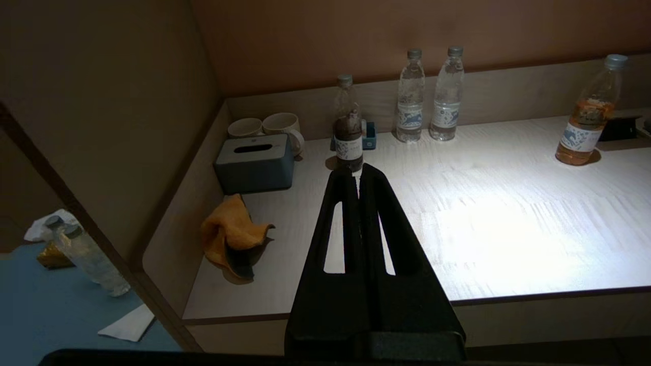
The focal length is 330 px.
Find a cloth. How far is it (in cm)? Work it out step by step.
Pixel: (229, 230)
Edges: (218, 264), (248, 213)
Size in pixels = sqrt((248 - 218)^2 + (264 - 213)^2) = 59 px
Physical size ≈ 11.2 cm
Distance = focal length * physical size / size in pixels = 330 * 11.2 / 59 = 62.6 cm
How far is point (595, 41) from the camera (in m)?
0.806
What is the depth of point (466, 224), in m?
0.642
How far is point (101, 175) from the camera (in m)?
0.414
